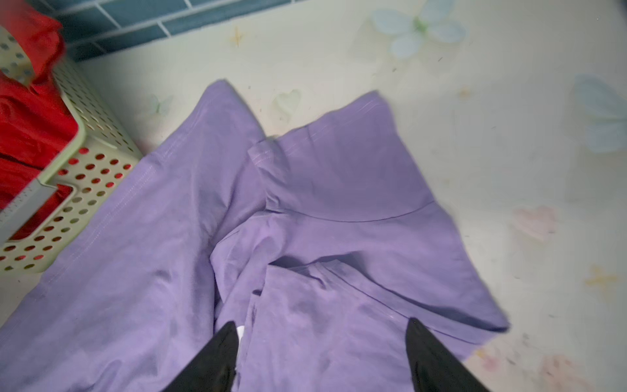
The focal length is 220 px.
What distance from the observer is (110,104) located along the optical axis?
0.332 m

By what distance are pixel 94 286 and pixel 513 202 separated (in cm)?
48.7

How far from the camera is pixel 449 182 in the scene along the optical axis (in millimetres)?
235

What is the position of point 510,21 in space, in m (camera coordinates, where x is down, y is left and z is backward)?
(-0.205, -0.228, -0.263)

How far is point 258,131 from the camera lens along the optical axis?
28.2cm

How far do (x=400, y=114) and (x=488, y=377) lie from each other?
10.11 inches

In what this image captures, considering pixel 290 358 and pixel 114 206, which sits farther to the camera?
pixel 114 206

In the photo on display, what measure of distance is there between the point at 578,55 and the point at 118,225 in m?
0.576

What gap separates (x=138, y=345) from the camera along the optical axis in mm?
249

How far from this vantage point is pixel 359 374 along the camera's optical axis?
0.207 m

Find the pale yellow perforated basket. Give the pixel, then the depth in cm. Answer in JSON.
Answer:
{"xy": [84, 162], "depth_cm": 23.4}

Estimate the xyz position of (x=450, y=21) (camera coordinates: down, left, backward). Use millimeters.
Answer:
(-215, -164, -275)

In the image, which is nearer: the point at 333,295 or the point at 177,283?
the point at 333,295

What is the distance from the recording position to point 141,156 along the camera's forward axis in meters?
0.289

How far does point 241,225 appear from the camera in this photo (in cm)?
25.7

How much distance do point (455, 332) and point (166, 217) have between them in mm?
338

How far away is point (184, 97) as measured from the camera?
31.4 centimetres

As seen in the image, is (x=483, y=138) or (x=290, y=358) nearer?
(x=290, y=358)
